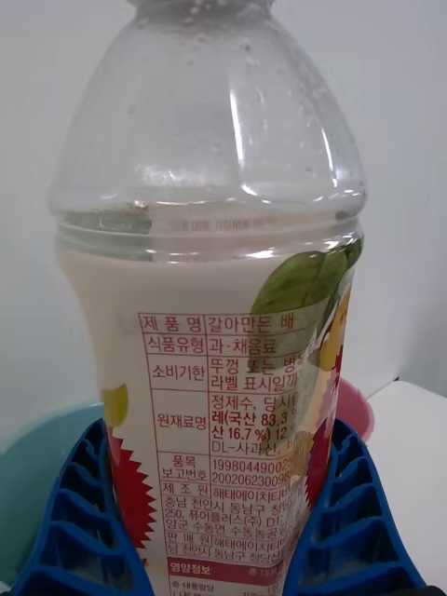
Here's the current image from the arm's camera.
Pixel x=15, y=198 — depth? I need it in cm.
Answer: Estimated at 21.6 cm.
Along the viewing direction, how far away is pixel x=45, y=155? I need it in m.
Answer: Its depth is about 0.220 m.
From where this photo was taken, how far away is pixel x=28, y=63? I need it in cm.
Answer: That's 20.4 cm.
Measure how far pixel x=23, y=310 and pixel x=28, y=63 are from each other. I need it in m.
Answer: Estimated: 0.144 m.
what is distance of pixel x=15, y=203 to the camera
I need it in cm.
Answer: Depth: 21.6 cm.
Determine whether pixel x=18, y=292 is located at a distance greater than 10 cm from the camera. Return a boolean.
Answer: True
